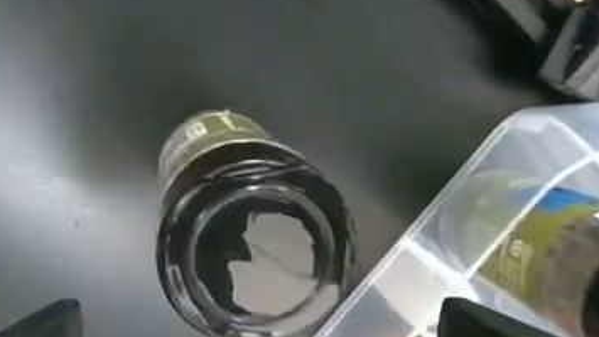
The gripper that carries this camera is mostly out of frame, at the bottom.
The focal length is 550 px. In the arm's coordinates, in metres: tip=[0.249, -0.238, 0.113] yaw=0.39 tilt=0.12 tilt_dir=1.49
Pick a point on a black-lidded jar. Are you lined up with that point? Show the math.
Black-lidded jar: at (255, 253)
Going straight down, the gripper lands at: (266, 303)
Offset right in the picture ≈ -0.002 m
Offset up in the picture ≈ 0.011 m
Picture right, in the arm's axes = (cos(yaw), sin(yaw)) = (cos(0.39), sin(0.39)) = (0.925, 0.380)
Picture up, in the arm's axes = (-sin(yaw), cos(yaw)) = (-0.380, 0.925)
Move = offset right × picture right + offset up × picture up = -0.002 × (0.925, 0.380) + 0.011 × (-0.380, 0.925) = (-0.006, 0.009) m
New position = tip + move = (0.249, -0.238) + (-0.006, 0.009) = (0.243, -0.229) m
Distance to move = √((-0.006)² + 0.009²) = 0.011 m
Lined up (within 0.02 m)? 0.011 < 0.02, so yes
